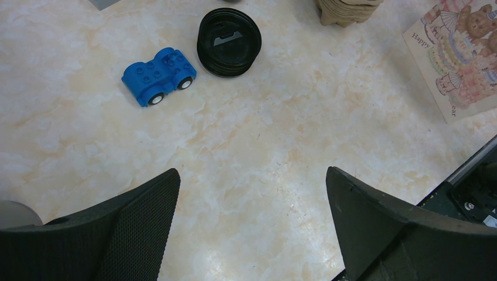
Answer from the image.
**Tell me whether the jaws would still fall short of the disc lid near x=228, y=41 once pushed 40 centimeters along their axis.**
no

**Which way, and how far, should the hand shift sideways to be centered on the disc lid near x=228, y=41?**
36 millimeters left

